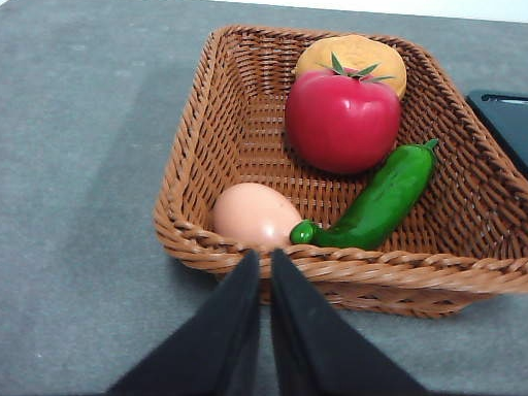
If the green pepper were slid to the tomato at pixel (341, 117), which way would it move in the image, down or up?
Up
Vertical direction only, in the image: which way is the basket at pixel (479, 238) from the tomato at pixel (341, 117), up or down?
Down
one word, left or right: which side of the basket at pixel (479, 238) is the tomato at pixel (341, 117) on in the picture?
Left
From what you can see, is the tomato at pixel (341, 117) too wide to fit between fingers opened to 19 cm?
No
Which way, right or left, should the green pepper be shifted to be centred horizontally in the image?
Left
